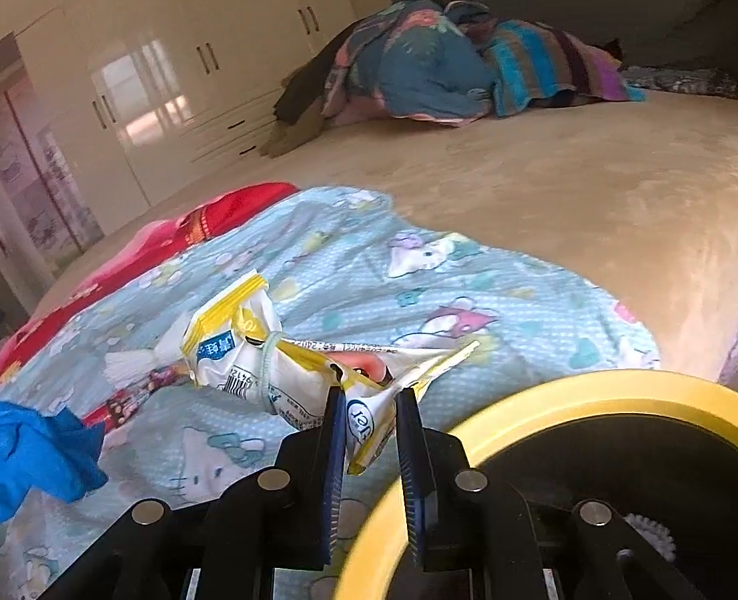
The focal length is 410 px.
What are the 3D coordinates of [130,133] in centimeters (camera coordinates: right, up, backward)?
(-162.2, 113.2, -227.6)

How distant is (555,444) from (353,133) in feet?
4.53

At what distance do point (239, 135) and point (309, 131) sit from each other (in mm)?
1354

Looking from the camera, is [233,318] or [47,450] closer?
[233,318]

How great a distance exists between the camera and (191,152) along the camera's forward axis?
8.332ft

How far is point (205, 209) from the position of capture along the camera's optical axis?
0.81m

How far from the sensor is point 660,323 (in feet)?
1.03

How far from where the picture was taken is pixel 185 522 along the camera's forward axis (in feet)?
0.22

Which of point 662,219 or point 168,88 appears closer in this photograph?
point 662,219

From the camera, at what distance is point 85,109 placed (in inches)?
80.60

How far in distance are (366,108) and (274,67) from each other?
159.1cm

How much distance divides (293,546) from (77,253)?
13.128 feet

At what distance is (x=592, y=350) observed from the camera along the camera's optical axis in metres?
0.29

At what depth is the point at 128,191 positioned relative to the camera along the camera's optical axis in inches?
95.27

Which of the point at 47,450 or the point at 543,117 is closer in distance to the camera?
the point at 47,450

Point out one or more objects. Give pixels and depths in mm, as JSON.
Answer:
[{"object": "bed", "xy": [574, 208], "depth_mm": 464}]

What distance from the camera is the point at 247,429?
30.8cm

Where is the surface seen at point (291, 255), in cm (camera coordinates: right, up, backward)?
(-10.6, 6.1, -55.3)
